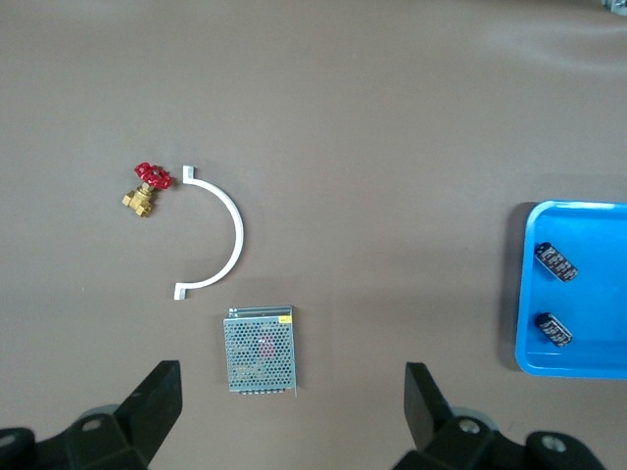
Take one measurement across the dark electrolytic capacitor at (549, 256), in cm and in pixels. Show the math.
Actual size ≈ 6.8 cm
Opposite edges: (538, 245), (571, 278)
Size in pixels = √((571 - 538)² + (278 - 245)²) = 47 px
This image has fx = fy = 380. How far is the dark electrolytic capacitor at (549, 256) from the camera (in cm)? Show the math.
Distance = focal length · actual size / size in pixels = 380 · 6.8 / 47 = 55.0 cm
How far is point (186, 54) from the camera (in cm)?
55.7
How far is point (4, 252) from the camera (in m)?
0.575
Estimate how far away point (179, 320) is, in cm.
58.5
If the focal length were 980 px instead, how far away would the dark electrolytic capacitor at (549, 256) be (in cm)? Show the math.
Distance = focal length · actual size / size in pixels = 980 · 6.8 / 47 = 141.8 cm
